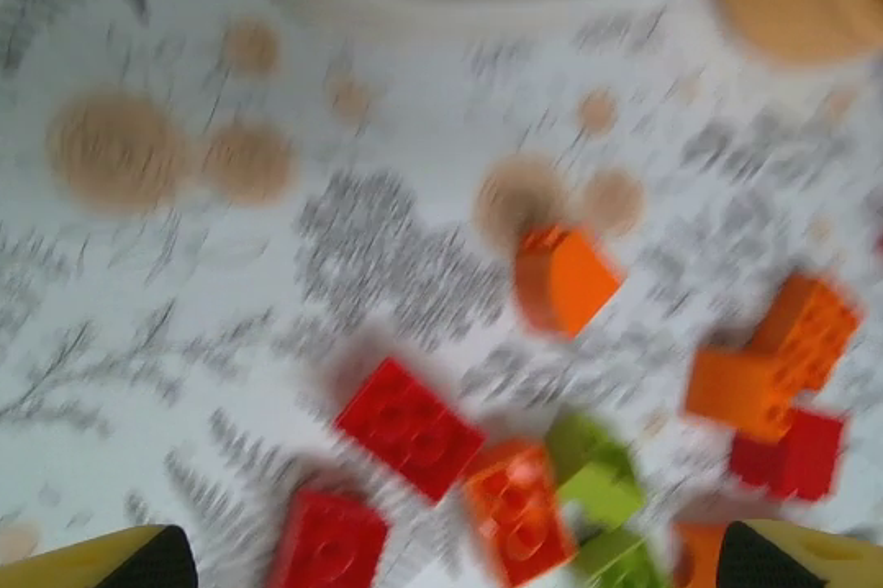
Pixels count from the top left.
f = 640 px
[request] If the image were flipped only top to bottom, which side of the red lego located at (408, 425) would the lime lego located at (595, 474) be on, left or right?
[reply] Right.
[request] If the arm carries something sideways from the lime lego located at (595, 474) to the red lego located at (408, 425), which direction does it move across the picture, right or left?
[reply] Left.
